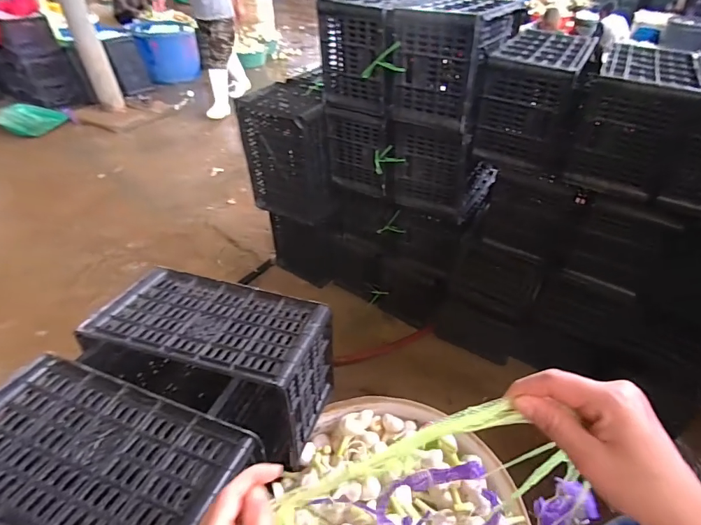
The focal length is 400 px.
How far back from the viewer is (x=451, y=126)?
1.116 m

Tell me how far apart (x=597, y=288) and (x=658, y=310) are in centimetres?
17.1

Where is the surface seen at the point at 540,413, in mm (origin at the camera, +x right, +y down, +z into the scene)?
(126, 100, 254)

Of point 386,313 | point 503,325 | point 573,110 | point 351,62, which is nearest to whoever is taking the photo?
point 573,110

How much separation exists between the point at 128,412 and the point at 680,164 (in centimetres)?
128.5

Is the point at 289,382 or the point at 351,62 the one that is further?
the point at 351,62

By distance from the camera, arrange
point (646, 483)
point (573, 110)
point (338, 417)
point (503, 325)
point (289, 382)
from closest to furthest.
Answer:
point (646, 483) < point (289, 382) < point (338, 417) < point (573, 110) < point (503, 325)

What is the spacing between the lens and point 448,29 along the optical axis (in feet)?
3.242

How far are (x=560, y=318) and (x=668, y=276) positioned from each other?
0.346 meters

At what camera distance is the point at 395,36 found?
1.065 m

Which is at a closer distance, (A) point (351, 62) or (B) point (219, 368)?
(B) point (219, 368)

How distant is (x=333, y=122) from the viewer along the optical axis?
1330 millimetres

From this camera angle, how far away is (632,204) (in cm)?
99.7

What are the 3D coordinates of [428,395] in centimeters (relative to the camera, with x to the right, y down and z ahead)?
(34.6, 58.1, 173.0)

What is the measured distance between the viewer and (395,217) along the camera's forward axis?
146.1cm

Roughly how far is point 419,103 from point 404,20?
209mm

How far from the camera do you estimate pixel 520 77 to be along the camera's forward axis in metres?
1.017

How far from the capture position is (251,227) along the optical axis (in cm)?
244.9

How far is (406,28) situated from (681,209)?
2.774ft

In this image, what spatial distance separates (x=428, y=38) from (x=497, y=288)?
2.787 feet

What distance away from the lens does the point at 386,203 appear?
149.4 centimetres

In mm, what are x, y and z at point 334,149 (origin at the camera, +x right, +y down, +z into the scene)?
(-50, -389, 1403)

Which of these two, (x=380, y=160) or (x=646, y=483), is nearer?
(x=646, y=483)
